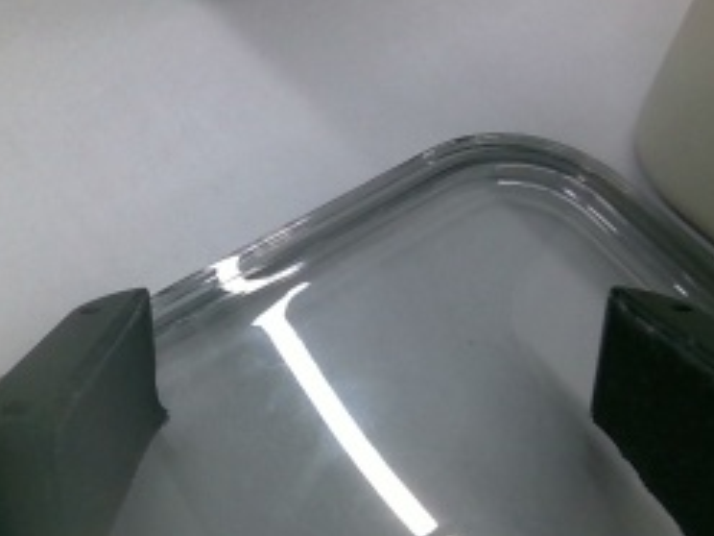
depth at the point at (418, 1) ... 0.170 m
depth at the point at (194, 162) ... 0.137 m
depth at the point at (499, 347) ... 0.117 m
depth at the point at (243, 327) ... 0.117 m
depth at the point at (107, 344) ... 0.074 m
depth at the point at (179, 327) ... 0.116 m
